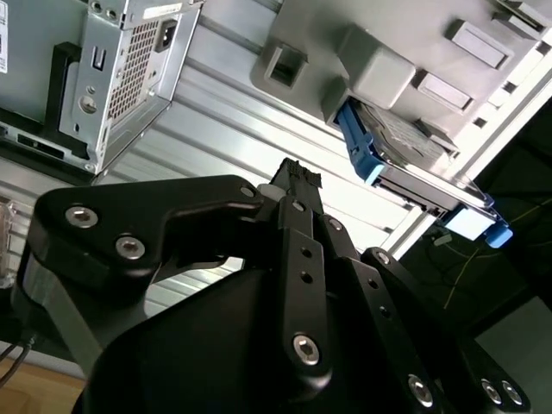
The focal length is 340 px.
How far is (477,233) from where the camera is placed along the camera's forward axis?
236 mm

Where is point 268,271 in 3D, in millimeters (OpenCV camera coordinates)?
(-2, 18, 93)

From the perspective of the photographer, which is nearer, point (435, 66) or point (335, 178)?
point (435, 66)

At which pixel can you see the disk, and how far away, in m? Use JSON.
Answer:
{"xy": [401, 142], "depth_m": 0.253}

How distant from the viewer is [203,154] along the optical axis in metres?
0.387

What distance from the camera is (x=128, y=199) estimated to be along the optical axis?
3.28 inches

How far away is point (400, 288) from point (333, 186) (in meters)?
0.301

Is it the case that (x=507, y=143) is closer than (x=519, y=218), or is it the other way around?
(x=507, y=143)

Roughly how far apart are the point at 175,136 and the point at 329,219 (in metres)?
0.291

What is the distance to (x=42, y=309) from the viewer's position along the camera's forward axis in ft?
0.254

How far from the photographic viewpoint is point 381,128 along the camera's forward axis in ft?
0.858

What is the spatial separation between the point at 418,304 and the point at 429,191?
0.459 feet

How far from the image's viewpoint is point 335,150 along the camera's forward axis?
37.9 centimetres

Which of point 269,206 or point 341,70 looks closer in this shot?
point 269,206

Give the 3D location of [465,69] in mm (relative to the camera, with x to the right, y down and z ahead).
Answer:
(178, -127, 316)

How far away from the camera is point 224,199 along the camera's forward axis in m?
0.103

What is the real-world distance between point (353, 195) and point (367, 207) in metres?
0.026

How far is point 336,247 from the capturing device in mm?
113
